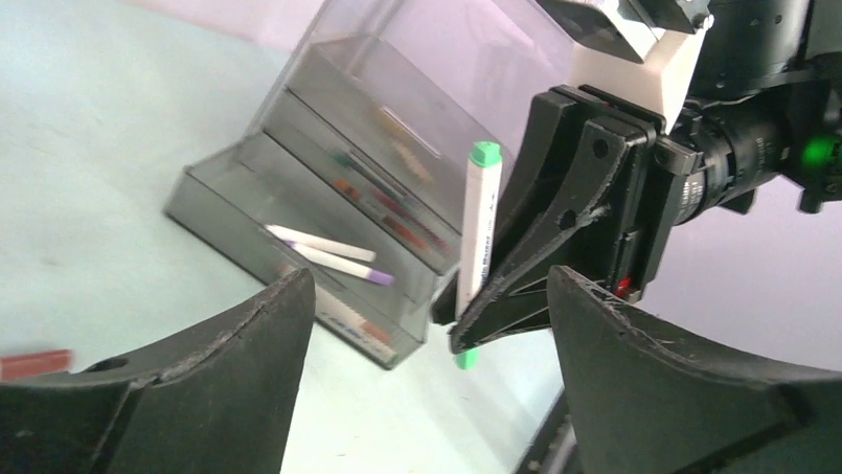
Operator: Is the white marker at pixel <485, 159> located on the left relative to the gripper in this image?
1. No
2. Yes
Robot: 1
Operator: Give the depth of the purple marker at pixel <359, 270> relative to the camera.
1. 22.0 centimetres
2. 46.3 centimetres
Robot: 2
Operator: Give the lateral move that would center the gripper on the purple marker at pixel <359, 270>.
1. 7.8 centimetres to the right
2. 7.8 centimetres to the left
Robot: 2
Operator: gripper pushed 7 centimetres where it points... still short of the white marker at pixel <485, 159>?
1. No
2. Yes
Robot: 1
